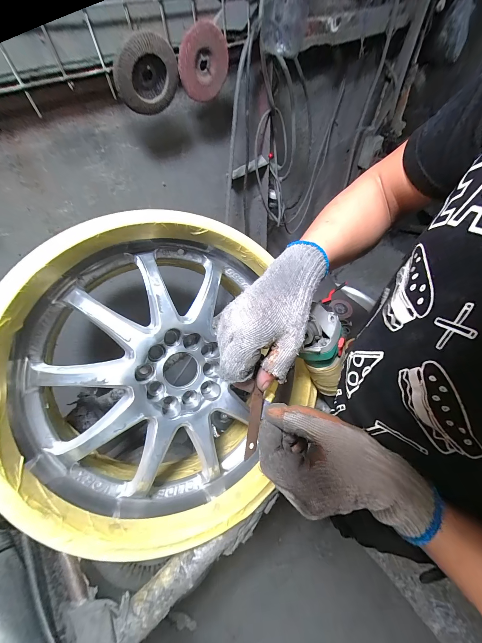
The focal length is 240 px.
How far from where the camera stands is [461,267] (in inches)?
7.46

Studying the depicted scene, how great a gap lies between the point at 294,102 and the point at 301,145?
143mm

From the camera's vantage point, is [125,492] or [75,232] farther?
[125,492]

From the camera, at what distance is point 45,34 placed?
29.1 cm

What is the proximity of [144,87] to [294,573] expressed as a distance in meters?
1.396

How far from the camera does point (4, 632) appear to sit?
0.972ft

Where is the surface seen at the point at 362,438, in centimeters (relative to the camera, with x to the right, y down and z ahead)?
(11.3, 10.8, 22.1)

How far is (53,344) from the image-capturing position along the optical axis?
15.01 inches

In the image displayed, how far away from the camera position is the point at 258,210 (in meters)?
0.735

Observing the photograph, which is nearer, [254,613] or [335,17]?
[335,17]

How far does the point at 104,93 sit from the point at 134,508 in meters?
0.638

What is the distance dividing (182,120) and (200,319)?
38.3cm

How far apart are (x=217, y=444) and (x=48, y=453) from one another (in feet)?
0.958

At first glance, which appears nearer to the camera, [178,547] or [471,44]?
[178,547]

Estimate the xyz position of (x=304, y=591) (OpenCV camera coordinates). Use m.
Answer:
(0.221, 0.942, 0.834)

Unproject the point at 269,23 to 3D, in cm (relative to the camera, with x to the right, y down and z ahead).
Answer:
(5.0, -52.1, 41.8)

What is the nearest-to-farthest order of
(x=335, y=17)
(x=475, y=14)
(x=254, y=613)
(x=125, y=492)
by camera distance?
(x=125, y=492) < (x=335, y=17) < (x=254, y=613) < (x=475, y=14)

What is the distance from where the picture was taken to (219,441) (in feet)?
1.712

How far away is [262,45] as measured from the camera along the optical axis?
42.6cm

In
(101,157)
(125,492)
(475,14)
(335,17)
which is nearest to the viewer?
(125,492)

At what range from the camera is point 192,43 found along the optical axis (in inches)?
14.38

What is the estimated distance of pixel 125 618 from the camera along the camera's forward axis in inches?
12.77

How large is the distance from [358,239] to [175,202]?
0.448 meters
